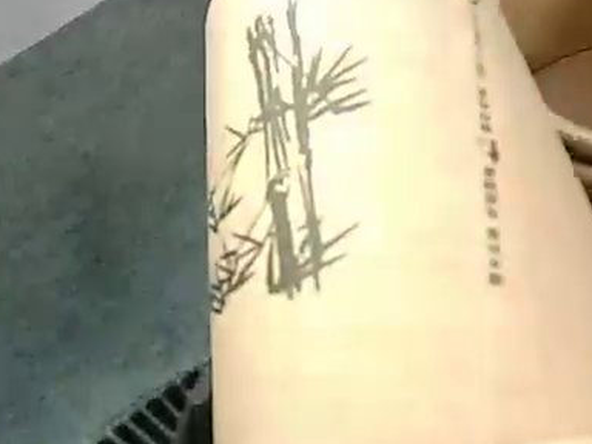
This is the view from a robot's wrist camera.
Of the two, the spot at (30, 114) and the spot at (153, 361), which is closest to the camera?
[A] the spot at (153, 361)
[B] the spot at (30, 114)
[A]
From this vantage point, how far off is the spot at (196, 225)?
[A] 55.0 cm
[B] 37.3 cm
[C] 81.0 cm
[B]
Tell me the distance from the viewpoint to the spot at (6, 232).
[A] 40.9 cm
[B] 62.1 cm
[A]
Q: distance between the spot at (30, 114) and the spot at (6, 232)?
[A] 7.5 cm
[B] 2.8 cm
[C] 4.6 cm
[A]
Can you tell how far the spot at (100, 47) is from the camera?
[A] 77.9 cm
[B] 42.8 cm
[B]
